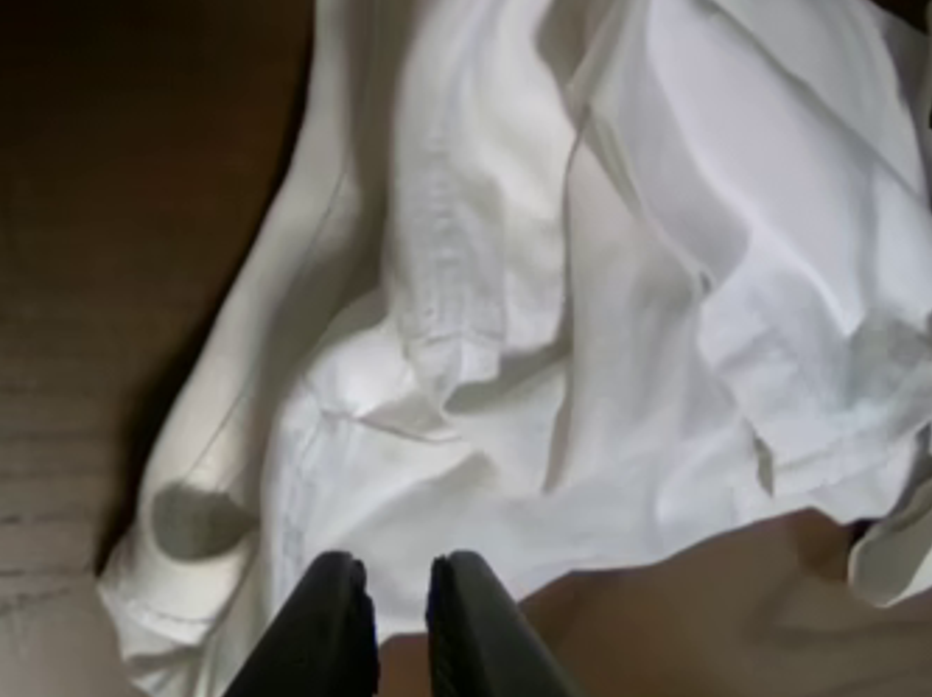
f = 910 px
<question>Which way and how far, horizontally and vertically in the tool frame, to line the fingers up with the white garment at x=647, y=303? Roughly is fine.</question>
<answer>right: 5 centimeters and down: 2 centimeters</answer>
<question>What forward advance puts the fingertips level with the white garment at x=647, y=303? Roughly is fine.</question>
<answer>11 centimeters</answer>
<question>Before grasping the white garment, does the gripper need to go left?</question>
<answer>no</answer>
